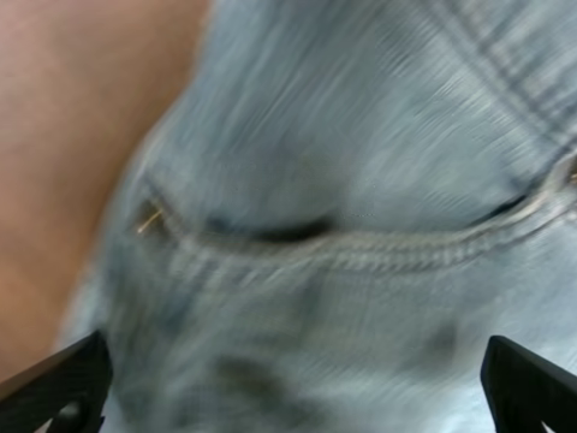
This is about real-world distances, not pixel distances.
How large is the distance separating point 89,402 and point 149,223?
1.65 inches

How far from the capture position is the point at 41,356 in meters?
0.10

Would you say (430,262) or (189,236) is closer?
(189,236)

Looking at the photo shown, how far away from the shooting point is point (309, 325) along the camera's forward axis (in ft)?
0.39

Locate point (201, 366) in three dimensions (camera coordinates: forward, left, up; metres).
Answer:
(0.115, 0.026, -0.044)

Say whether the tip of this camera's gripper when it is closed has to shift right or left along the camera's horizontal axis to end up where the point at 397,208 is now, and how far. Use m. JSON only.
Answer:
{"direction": "right", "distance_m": 0.029}

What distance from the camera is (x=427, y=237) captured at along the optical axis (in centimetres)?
11.5

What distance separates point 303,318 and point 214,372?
31mm

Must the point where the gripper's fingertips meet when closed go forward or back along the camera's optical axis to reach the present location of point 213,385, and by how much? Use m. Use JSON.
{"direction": "forward", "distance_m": 0.024}

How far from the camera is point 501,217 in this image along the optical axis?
0.386ft

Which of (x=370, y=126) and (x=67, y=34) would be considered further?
(x=370, y=126)

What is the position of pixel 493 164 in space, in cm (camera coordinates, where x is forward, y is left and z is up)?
(10.9, -5.8, 1.5)

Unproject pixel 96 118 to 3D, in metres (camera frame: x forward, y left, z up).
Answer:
(0.081, 0.039, 0.020)

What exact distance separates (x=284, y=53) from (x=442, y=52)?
0.04m

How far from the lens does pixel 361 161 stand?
9.9cm

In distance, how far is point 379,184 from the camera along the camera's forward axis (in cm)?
10.3

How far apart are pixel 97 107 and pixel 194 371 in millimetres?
77

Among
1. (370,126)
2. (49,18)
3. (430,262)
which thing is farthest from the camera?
(430,262)

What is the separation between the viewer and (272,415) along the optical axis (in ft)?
0.43

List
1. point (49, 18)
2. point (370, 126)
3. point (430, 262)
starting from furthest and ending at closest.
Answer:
point (430, 262) → point (370, 126) → point (49, 18)

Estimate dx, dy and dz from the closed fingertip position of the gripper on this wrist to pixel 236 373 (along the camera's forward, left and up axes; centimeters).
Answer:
(2.4, 1.7, -1.4)

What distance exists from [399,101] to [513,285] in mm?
81

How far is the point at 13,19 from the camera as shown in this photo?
0.07 m

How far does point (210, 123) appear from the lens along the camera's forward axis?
87mm

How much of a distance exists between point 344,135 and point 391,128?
1.2 cm

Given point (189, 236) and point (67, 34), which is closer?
point (67, 34)

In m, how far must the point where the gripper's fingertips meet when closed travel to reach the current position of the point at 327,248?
0.03
